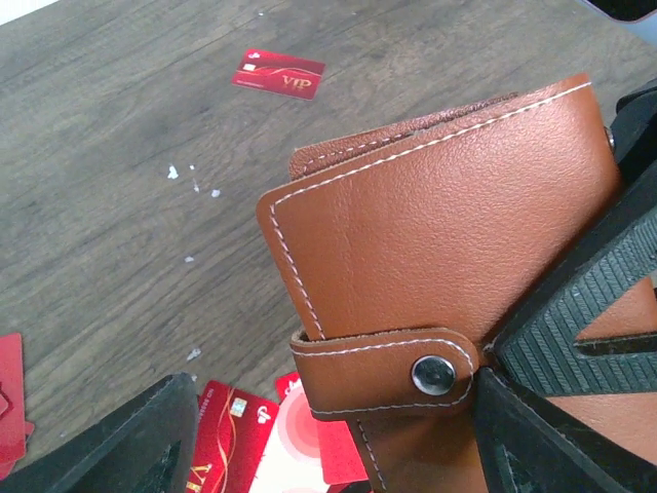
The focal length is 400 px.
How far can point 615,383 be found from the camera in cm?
8.4

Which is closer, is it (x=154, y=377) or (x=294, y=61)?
(x=154, y=377)

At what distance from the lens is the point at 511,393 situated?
7.8 cm

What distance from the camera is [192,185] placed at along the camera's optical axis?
0.346 meters

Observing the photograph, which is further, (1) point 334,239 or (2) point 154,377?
(2) point 154,377

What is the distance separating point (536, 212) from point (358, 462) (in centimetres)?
22.5

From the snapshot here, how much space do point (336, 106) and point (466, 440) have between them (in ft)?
1.148

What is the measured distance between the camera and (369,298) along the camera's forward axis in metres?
0.092

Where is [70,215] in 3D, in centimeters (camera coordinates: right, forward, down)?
(-21.8, 33.0, -2.9)

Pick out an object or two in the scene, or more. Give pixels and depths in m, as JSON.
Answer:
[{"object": "strap", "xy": [385, 370], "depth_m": 0.091}]

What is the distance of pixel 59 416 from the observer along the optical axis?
265mm

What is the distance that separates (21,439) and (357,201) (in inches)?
11.78

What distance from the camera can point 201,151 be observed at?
1.190 ft

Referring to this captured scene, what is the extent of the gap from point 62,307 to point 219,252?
0.397 ft

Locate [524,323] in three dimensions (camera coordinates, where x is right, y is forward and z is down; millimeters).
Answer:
(41, 86, 16)

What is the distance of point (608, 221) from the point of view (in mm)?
82

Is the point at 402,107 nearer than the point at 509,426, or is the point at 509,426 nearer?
the point at 509,426

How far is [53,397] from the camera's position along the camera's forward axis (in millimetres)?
270
